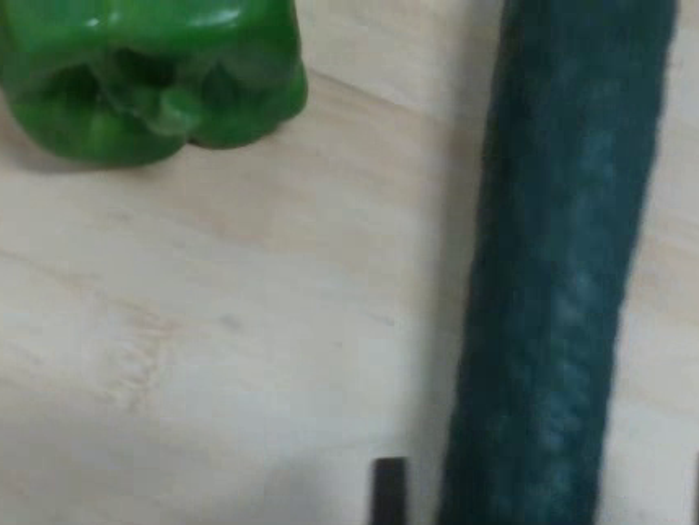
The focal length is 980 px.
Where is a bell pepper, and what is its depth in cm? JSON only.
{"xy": [113, 82], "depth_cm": 20.3}
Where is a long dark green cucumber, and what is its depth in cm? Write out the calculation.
Position in the image: (580, 66)
Edge pixels: (468, 305), (616, 327)
Apparent size = sqrt((616 - 468)^2 + (327 - 305)^2) = 150 px
True size: about 3.1 cm
Distance = focal length * true size / apparent size = 980 * 3.1 / 150 = 20.3 cm
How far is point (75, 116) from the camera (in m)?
0.216
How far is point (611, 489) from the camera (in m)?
0.242
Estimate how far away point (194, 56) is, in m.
0.196
